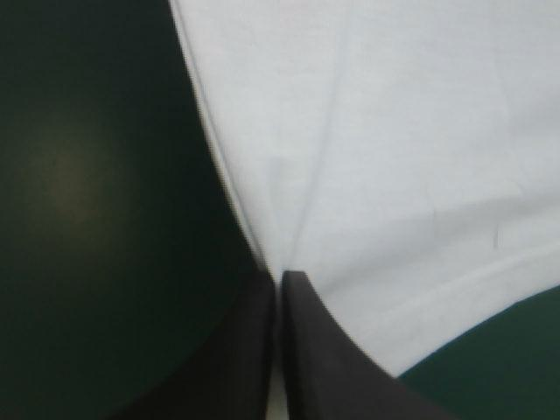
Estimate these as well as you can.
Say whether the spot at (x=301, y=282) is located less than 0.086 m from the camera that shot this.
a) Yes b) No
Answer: b
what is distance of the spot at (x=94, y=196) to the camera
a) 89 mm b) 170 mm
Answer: b
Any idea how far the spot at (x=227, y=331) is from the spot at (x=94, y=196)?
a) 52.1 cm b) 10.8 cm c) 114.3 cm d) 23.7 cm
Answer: b
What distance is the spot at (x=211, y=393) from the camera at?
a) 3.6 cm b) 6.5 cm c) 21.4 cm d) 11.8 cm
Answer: b
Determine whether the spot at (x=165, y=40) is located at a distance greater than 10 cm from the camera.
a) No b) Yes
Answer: b
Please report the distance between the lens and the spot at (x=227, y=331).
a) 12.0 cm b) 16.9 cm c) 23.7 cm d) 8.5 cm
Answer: d
